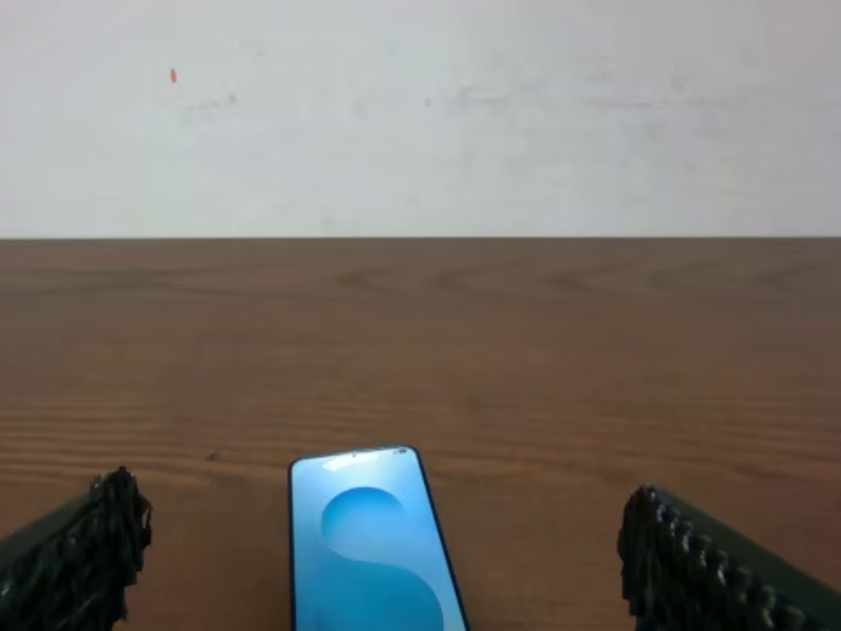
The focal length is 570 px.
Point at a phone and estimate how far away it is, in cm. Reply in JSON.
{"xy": [372, 568], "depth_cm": 26.4}
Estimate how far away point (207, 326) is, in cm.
46.5
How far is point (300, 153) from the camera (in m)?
0.578
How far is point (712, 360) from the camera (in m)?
0.424
